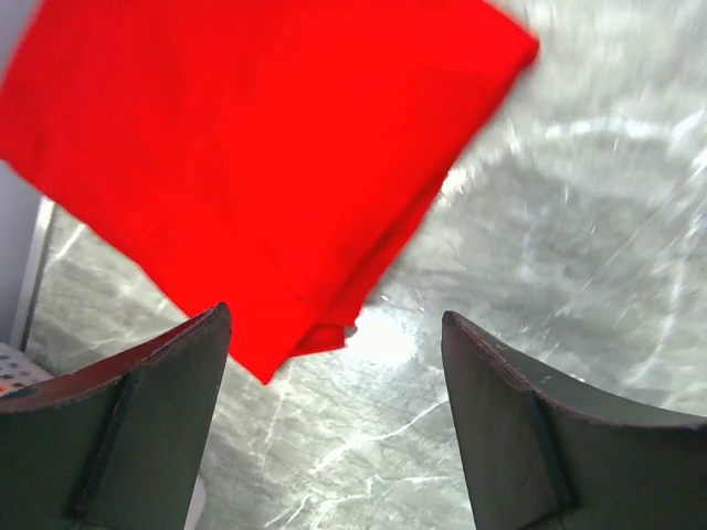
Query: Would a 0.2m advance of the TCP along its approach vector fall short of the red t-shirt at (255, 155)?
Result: no
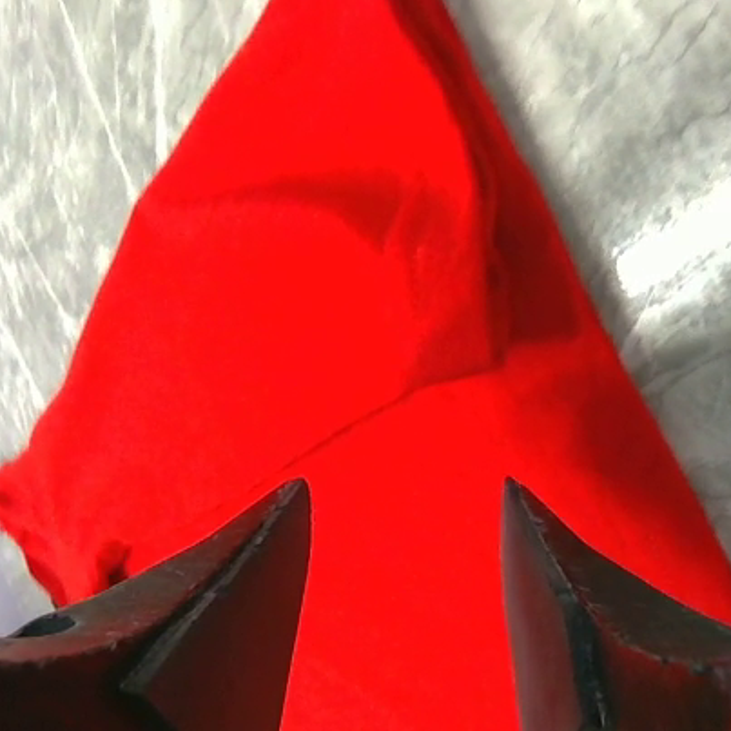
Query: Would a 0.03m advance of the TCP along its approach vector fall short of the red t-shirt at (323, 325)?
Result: yes
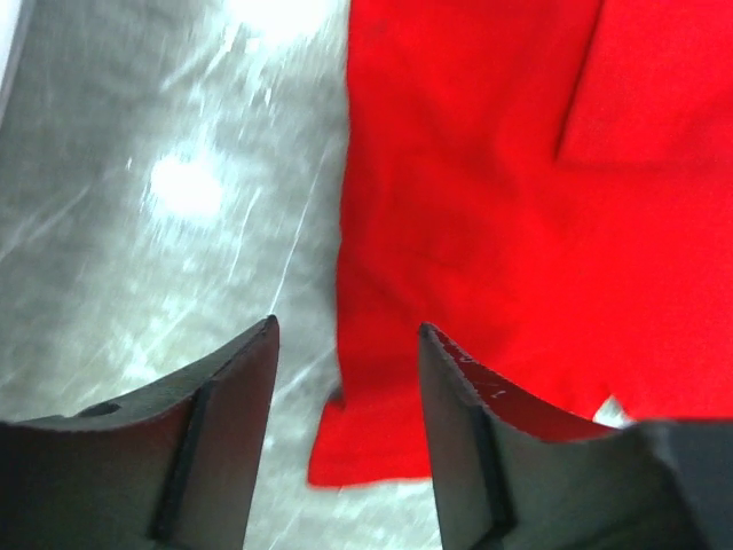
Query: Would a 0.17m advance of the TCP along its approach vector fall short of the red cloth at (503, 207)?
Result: no
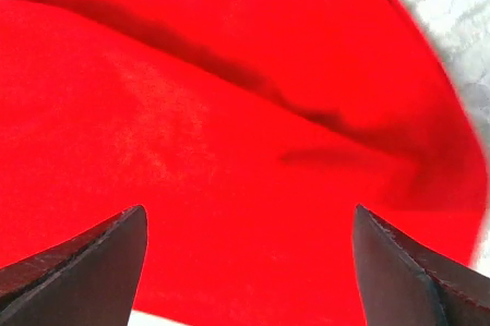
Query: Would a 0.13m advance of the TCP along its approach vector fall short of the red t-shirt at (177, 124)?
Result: no
